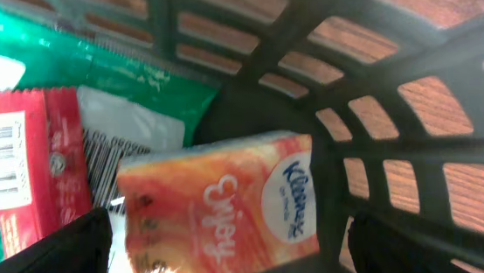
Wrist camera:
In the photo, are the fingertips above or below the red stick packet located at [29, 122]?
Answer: below
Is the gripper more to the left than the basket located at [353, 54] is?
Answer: yes
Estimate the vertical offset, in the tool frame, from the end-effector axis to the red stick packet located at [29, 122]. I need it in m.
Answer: 0.03 meters up
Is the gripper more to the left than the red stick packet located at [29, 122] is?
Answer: no
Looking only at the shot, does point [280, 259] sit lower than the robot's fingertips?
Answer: yes
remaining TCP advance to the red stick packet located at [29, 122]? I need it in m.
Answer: around 0.02 meters
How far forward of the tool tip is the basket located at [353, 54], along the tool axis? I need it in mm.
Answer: around 8 millimeters
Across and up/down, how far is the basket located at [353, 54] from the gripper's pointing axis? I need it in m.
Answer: 0.03 meters right, 0.06 meters up
